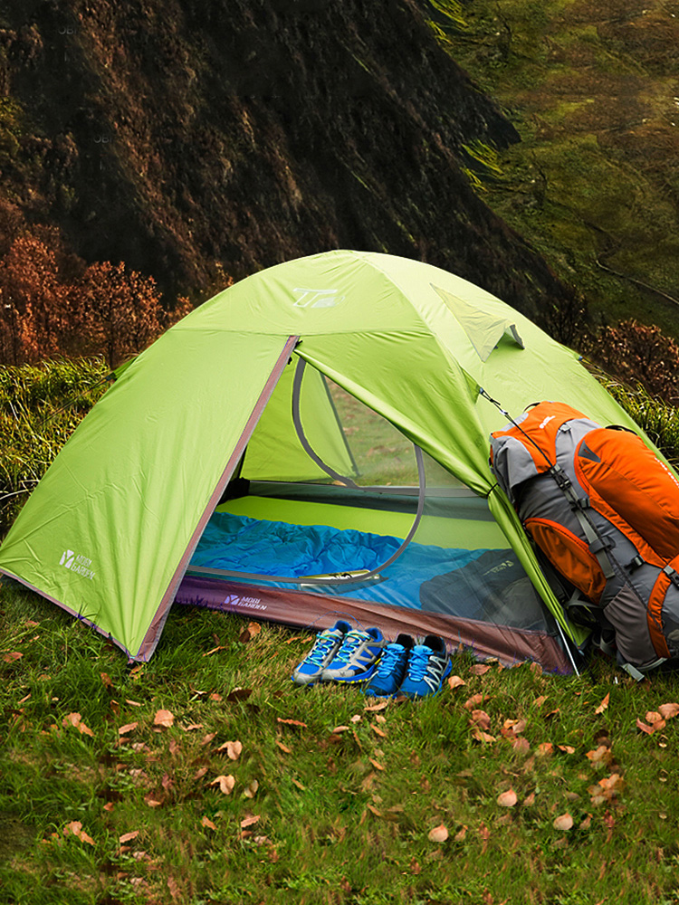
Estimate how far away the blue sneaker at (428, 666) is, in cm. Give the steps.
Opposite edges: (431, 635), (413, 698)
Physical size across the line of sight ≈ 25.8 cm
Size in pixels = sqrt((431 - 413)^2 + (698 - 635)^2) = 66 px
Focal length ≈ 730 px
Depth = focal length * physical size / size in pixels = 730 * 25.8 / 66 = 285.4 cm
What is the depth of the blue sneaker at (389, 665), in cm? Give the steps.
Opposite edges: (407, 634), (378, 696)
Physical size across the line of sight ≈ 26.7 cm
Size in pixels = sqrt((407 - 378)^2 + (696 - 634)^2) = 68 px
Depth = focal length * physical size / size in pixels = 730 * 26.7 / 68 = 286.6 cm
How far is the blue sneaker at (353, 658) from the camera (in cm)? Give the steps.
Opposite edges: (374, 627), (340, 681)
Physical size across the line of sight ≈ 25.8 cm
Size in pixels = sqrt((374 - 340)^2 + (681 - 627)^2) = 64 px
Depth = focal length * physical size / size in pixels = 730 * 25.8 / 64 = 294.3 cm
